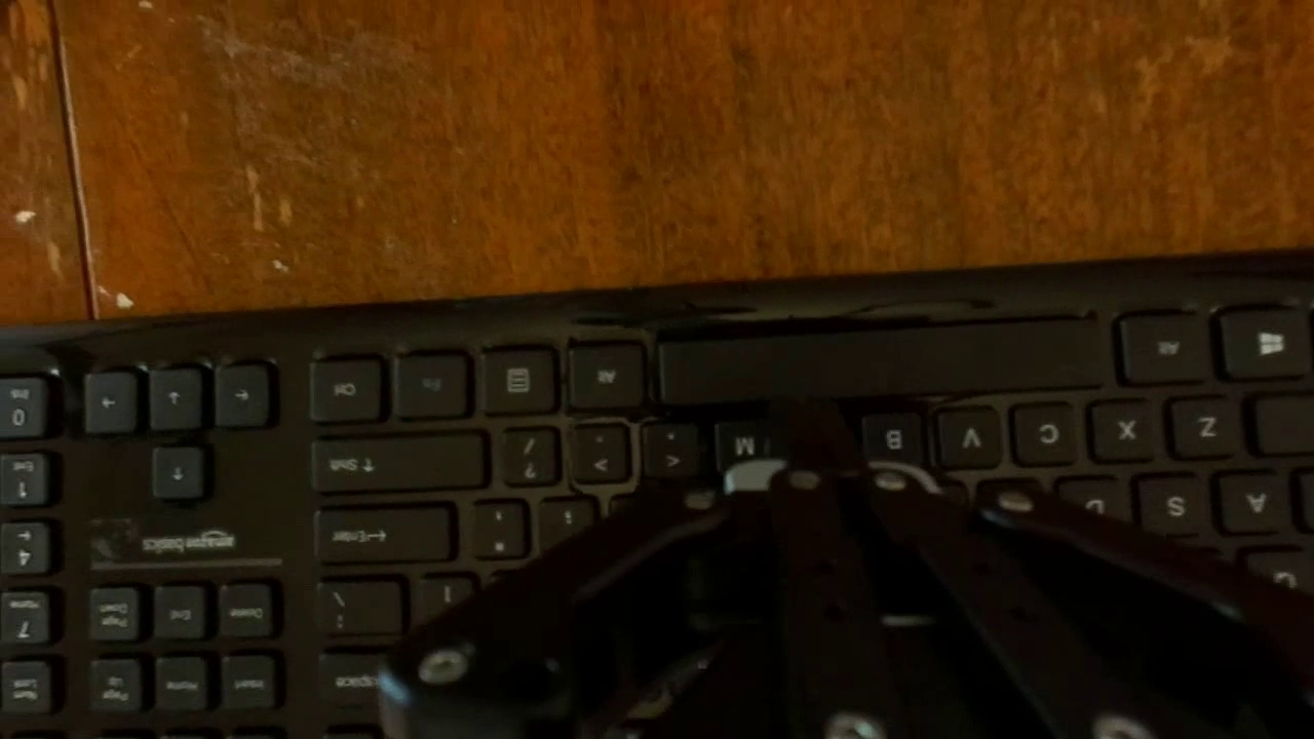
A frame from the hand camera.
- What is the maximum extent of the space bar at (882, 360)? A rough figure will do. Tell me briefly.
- Approximately 0.11 m.
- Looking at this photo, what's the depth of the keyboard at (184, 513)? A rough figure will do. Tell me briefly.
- 0.21 m or so.
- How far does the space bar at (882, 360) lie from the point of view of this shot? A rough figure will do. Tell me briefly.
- Depth: 0.19 m.
